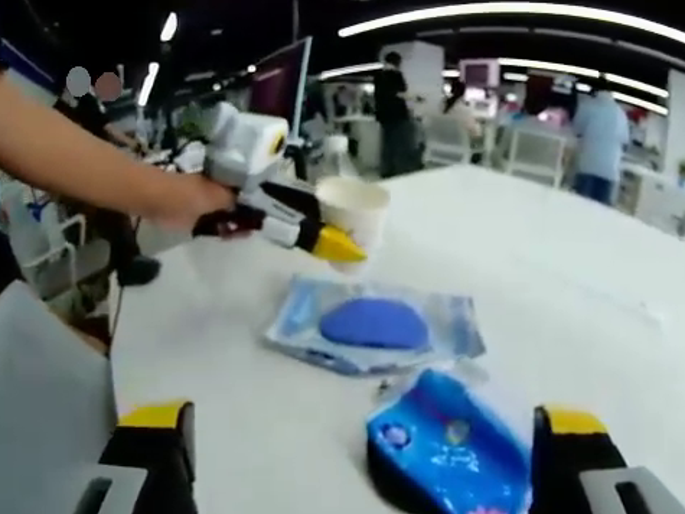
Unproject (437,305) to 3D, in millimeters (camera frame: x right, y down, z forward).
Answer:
(105, 53, 324)

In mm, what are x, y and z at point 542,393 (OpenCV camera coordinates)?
(183, 123, 215)

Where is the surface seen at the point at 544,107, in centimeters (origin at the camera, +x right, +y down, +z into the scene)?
(208.7, -161.7, 241.4)

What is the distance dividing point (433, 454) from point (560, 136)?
2.657 metres

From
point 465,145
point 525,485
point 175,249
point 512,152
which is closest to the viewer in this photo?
point 525,485

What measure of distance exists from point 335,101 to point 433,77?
5.841ft

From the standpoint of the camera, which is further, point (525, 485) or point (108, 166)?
point (108, 166)

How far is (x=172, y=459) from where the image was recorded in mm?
61

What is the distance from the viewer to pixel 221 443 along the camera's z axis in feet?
0.660

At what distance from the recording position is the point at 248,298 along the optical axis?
383 millimetres

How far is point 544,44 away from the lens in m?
3.390

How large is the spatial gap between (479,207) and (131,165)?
658 mm

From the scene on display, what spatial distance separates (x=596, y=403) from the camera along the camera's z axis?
187mm

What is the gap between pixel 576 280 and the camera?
36.3cm

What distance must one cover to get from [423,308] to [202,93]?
18.215ft

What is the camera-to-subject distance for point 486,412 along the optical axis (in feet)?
0.524

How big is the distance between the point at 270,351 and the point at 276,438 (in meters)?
0.102

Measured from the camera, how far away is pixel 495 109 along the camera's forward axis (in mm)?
2857

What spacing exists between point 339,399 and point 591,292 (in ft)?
1.267

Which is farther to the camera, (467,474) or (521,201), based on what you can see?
(521,201)

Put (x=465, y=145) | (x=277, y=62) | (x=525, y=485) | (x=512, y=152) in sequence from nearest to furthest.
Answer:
(x=525, y=485) → (x=277, y=62) → (x=512, y=152) → (x=465, y=145)

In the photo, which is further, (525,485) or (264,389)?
(264,389)

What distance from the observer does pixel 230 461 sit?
187mm
